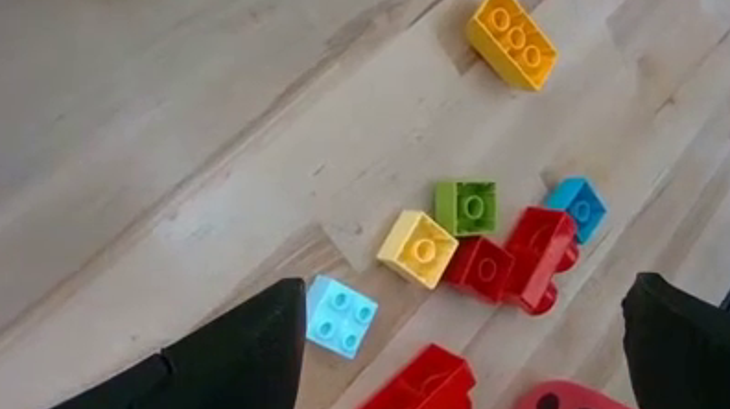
<question>To avoid the light-blue block at [340, 310], does the gripper go right or left?</question>
<answer>right</answer>
<question>How must the yellow block at [417, 247] translate in the camera frame (left/right, up/down, forward/back) to arrive where the light-blue block at [340, 310] is? Answer in m.</question>
<answer>left: 0.040 / down: 0.030 / back: 0.027</answer>
